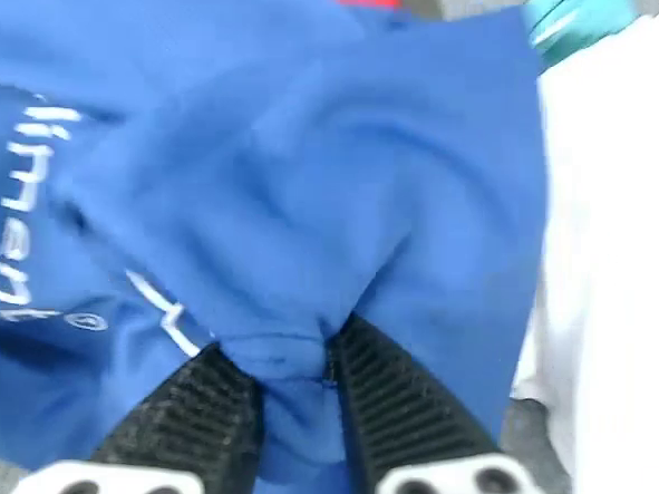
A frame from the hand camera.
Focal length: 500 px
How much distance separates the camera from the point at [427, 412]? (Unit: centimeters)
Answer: 9 cm
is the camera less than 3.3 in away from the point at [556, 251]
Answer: no
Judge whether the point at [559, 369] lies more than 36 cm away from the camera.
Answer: no
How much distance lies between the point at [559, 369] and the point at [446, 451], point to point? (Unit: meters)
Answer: 0.14 m
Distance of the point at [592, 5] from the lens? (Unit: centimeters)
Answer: 20 cm
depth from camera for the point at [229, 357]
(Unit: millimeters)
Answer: 113 mm
